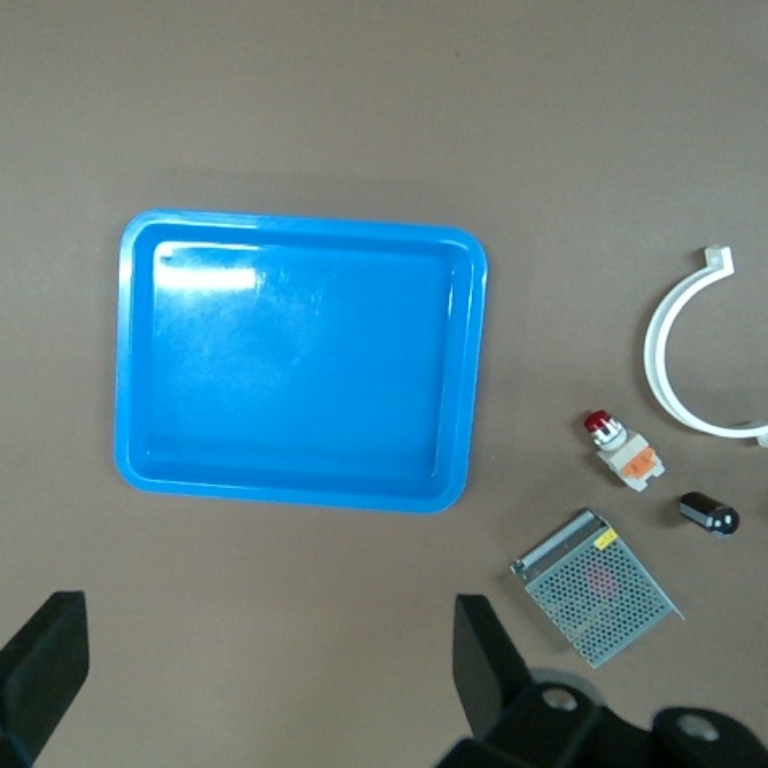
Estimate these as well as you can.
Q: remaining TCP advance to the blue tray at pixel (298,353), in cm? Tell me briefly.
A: 44.5cm forward.
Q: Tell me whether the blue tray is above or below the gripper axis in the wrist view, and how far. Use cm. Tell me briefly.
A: Offset is 6.2cm up.
